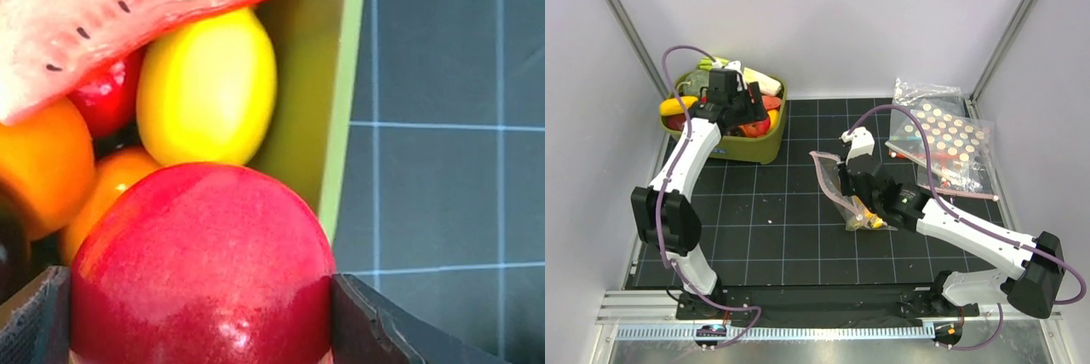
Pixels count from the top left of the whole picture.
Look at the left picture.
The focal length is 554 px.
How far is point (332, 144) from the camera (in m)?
0.211
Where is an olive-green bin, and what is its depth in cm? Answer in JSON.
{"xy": [328, 44], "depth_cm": 22.1}
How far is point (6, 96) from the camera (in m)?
0.198
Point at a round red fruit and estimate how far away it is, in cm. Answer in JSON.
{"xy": [203, 255], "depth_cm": 12.7}
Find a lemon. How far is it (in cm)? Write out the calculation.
Position in the image: (207, 87)
Edges: (138, 87), (275, 87)
Apparent size = 275 - 138 = 137 px
Actual size: about 6.4 cm
Distance = focal length * actual size / apparent size = 554 * 6.4 / 137 = 25.9 cm
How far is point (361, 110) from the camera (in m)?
0.396
